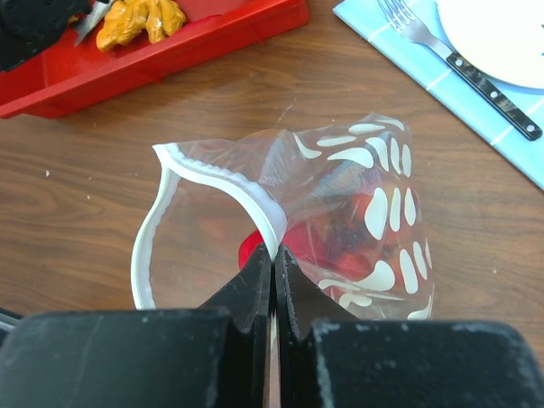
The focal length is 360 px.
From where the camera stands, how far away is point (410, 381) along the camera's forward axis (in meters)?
0.030

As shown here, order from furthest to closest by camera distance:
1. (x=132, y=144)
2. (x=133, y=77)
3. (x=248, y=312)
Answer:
(x=132, y=144) → (x=133, y=77) → (x=248, y=312)

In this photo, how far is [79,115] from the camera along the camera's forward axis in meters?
0.518

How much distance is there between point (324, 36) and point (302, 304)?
0.393 metres

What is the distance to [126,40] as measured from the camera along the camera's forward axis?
18.43 inches

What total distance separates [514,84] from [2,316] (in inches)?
29.07

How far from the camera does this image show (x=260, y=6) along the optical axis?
1.150ft

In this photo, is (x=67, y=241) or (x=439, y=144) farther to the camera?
(x=67, y=241)

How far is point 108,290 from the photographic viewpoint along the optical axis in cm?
48.5

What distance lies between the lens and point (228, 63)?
1.461 feet

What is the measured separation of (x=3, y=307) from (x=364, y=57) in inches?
24.87

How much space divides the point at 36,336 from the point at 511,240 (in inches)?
15.64

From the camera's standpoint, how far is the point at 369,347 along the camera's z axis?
0.031 metres

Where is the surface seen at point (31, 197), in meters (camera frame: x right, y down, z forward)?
(-0.367, -0.010, 0.541)

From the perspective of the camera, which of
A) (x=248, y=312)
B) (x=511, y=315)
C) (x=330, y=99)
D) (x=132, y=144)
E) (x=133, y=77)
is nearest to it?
(x=248, y=312)

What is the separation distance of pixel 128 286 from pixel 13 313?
22.0 cm

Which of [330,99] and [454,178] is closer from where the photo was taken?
[454,178]

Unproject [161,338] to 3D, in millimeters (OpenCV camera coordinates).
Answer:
(-10, 12, 32)

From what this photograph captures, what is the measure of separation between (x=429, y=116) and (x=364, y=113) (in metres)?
0.068

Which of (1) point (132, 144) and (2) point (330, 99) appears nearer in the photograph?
(2) point (330, 99)

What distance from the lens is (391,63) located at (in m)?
0.382

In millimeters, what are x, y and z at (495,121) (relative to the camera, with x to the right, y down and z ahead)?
(219, -81, 342)

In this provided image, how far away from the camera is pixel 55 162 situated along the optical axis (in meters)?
0.529
